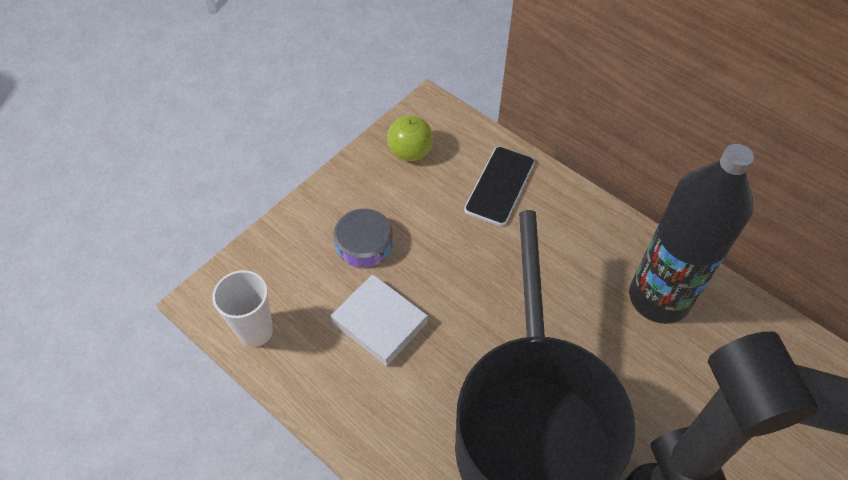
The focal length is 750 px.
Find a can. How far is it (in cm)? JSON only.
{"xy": [363, 237], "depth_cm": 106.5}
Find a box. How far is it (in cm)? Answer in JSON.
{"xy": [379, 319], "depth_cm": 100.7}
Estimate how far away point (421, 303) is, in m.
1.05
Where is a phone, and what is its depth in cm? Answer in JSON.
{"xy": [499, 186], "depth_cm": 114.9}
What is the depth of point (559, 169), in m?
1.18
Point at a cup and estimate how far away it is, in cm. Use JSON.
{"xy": [242, 301], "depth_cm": 99.7}
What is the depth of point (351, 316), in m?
1.01
